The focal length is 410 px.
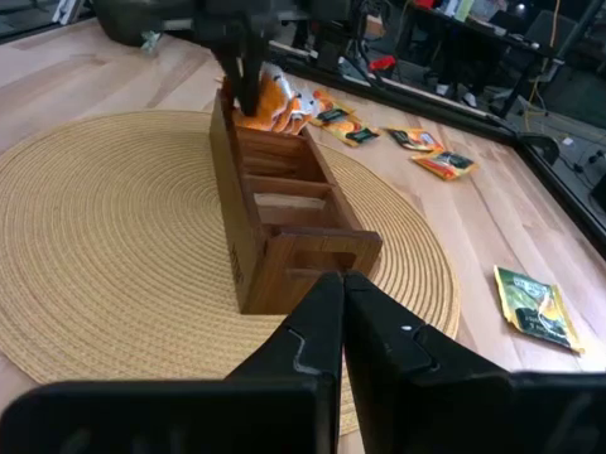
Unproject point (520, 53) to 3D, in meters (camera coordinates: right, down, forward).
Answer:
(2.156, -1.717, 3.968)

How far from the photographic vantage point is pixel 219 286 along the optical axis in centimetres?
26.3

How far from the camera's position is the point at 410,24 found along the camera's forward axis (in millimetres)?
4187

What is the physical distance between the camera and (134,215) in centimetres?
29.5

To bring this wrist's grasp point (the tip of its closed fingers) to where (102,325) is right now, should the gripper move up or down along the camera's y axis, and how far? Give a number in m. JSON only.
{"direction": "down", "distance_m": 0.035}

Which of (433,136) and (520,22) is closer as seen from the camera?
(433,136)

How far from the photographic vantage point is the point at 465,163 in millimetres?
545

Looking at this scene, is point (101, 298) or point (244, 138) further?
point (244, 138)

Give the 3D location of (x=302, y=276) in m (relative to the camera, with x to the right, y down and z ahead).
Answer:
(0.000, 0.029, 0.237)

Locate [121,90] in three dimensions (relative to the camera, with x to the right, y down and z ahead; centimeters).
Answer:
(-20.1, -15.2, 45.5)

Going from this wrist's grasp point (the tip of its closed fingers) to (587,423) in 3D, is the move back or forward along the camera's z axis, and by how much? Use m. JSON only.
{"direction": "back", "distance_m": 0.073}

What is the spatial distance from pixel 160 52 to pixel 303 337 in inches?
24.52

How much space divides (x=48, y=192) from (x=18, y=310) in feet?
0.35

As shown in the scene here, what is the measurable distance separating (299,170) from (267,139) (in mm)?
39

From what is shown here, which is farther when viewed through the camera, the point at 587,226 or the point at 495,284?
the point at 587,226

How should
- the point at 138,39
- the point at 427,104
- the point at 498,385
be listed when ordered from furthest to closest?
the point at 427,104
the point at 138,39
the point at 498,385

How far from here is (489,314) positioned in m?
0.32

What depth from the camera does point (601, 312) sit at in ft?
1.22

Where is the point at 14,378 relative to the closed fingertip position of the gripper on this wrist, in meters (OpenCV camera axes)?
(-0.143, 0.051, 0.076)

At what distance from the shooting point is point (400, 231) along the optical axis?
37.9 cm

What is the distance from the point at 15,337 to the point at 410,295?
247mm

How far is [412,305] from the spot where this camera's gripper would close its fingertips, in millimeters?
206

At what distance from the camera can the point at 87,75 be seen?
459 millimetres

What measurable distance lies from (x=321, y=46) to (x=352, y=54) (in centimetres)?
6.6

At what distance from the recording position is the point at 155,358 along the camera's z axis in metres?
0.21

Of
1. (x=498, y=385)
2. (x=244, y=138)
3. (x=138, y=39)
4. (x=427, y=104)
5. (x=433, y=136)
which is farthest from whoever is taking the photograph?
(x=427, y=104)

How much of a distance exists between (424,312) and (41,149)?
1.062 ft
